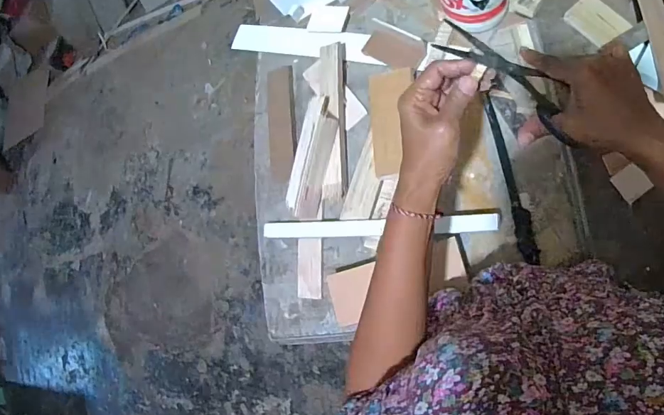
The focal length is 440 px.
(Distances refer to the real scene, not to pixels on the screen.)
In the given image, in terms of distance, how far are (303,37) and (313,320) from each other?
1.397 feet

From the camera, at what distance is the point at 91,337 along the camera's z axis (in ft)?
7.726

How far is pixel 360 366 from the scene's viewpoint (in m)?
0.368

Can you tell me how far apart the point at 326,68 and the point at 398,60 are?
10.5 centimetres

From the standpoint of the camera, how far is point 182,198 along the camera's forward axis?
6.427ft

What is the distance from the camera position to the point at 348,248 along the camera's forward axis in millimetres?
582

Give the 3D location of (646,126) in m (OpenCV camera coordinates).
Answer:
(0.231, -0.060, 0.260)

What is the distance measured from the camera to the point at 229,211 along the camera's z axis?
1.810 metres

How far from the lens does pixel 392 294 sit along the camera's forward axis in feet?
1.193

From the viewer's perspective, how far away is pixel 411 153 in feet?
1.125

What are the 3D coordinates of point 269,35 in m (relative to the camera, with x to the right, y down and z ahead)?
(-0.121, -0.285, 0.706)

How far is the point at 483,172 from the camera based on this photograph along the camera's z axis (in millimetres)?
520

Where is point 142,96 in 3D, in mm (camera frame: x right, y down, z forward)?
(-1149, -590, 2331)

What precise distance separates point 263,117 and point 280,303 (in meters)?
0.278

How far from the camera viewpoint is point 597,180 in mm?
411
